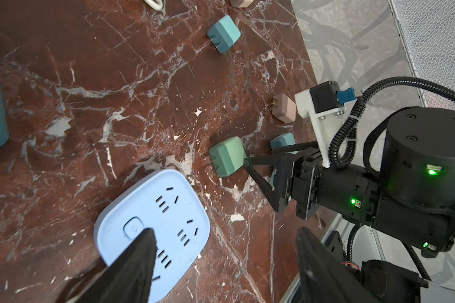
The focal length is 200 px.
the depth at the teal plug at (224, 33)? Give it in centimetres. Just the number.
32.3
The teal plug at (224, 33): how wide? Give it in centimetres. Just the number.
5.0
